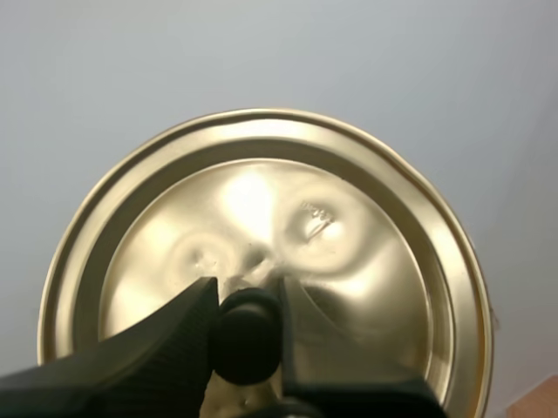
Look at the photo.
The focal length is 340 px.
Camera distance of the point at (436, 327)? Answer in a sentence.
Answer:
By my estimate, the point at (436, 327) is 13.2 centimeters from the camera.
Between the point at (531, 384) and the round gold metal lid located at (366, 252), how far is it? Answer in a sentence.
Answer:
The actual distance between the round gold metal lid located at (366, 252) and the point at (531, 384) is close to 58.2 centimeters.
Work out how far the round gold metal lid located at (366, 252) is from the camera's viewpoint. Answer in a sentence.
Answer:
The camera is separated from the round gold metal lid located at (366, 252) by 13.5 centimeters.
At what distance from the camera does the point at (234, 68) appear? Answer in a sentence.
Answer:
The point at (234, 68) appears at a camera distance of 36.7 centimeters.
